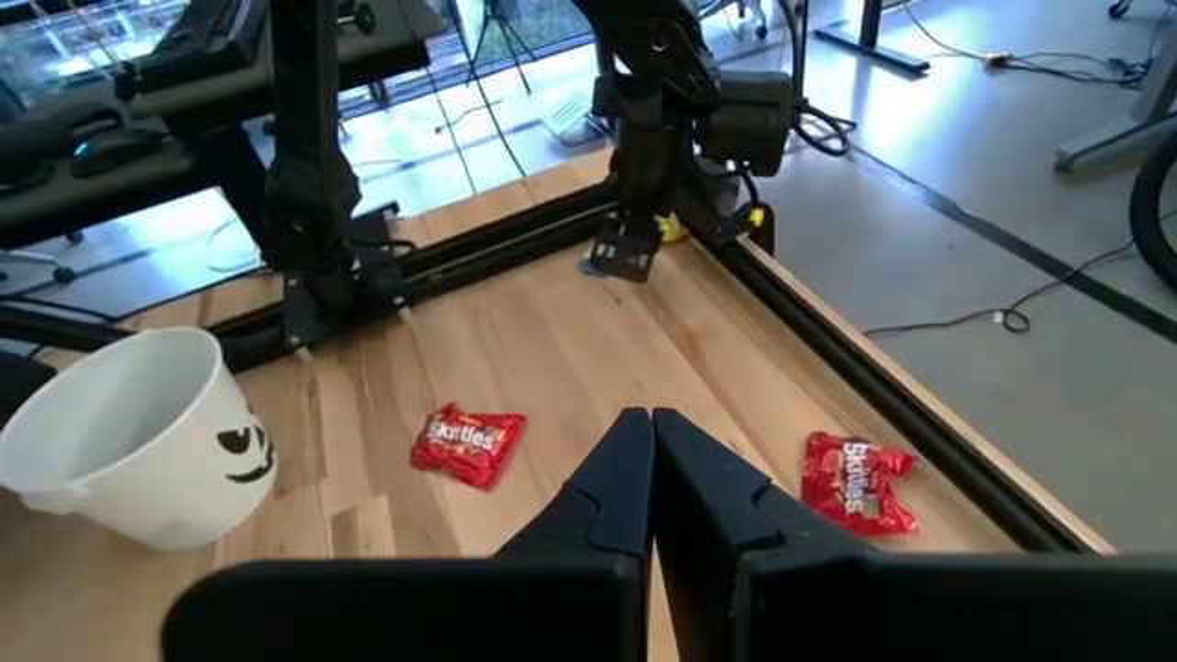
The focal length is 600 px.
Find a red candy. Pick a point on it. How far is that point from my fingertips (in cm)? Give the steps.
Where the fingertips would meet: at (657, 433), depth ≈ 10.9 cm
Red candy: at (464, 444), depth ≈ 47.0 cm
Forward = object depth - fingertip depth = 47.0 - 10.9 = 36.1 cm
Right of the fingertips ≈ -11.7 cm
Down from the fingertips ≈ 7.0 cm
Straight-line distance = √(forward² + right² + down²) = √(36.1² + (-11.7)² + 7.0²) = 38.6 cm
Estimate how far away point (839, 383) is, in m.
0.47
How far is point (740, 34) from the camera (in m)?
3.42
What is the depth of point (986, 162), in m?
2.15
